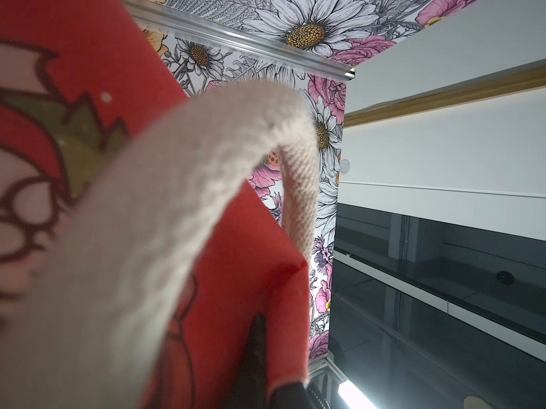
Operator: Does the spot at (498, 224) lie farther from the camera than the spot at (230, 54)?
Robot: Yes.
Operator: For the spot at (361, 31) and the spot at (410, 145), whose distance to the camera is larger?
Robot: The spot at (410, 145).
Operator: Distance from camera to the spot at (375, 25): does it exceed 0.8 feet?
Robot: Yes.
Operator: So how far away from us is the spot at (474, 61) in this picture? Round it.
Robot: Approximately 4 feet.
Operator: Guess how far the spot at (431, 205) is from the lens. Round it.
Robot: Approximately 5 feet.
